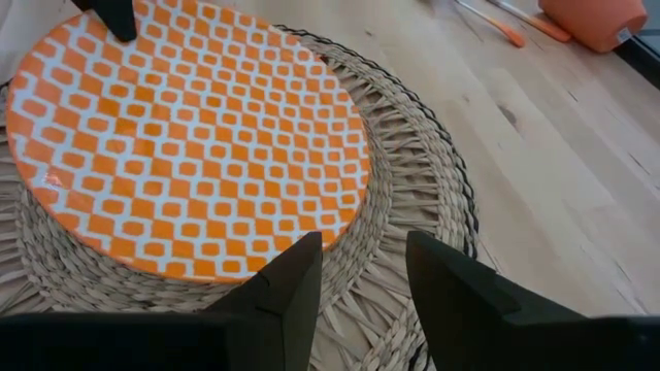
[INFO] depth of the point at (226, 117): 24.6 centimeters
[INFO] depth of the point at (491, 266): 23.4 centimeters
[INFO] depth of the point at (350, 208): 21.8 centimeters
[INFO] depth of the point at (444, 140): 29.0 centimeters
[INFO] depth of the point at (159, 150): 21.5 centimeters
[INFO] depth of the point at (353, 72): 32.0 centimeters
